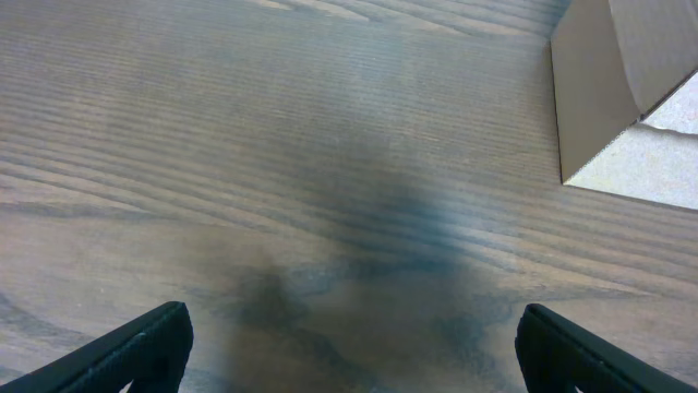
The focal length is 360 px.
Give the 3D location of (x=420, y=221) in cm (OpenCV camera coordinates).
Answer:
(3.7, 1.3, 19.4)

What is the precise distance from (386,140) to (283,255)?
93 mm

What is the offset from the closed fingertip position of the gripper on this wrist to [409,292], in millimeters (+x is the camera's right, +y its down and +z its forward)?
(29, 13, 81)

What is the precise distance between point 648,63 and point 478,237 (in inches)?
4.19

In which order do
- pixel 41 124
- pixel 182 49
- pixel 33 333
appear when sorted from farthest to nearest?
pixel 182 49
pixel 41 124
pixel 33 333

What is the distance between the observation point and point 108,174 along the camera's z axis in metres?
0.199

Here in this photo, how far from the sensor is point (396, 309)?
0.564ft

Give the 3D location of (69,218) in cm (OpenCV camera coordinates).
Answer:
(-15.0, 1.2, 18.5)

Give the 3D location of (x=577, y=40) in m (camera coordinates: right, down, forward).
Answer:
(0.139, -0.097, 0.217)

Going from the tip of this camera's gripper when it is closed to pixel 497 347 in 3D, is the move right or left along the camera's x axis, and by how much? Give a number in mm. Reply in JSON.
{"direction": "right", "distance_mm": 69}

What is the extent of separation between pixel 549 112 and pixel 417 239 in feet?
0.431

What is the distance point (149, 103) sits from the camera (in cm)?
22.3

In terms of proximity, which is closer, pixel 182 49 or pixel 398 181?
pixel 398 181

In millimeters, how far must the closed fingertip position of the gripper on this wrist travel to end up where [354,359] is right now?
77

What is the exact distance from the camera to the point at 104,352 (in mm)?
66

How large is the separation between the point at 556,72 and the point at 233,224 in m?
0.232

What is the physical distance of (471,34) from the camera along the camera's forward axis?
266 millimetres

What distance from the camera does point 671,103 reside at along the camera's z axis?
14.3cm

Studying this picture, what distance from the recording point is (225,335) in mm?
163

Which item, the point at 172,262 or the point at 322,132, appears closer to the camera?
the point at 172,262

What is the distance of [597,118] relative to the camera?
18.3cm

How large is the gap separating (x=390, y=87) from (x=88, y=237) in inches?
7.70

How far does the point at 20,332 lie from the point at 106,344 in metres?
0.141

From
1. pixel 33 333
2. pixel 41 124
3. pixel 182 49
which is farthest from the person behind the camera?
pixel 182 49

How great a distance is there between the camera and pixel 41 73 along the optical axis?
230mm

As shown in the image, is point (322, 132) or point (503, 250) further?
point (322, 132)

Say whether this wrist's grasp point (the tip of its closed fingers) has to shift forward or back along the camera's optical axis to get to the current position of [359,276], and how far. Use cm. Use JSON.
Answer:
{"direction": "forward", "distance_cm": 8.3}
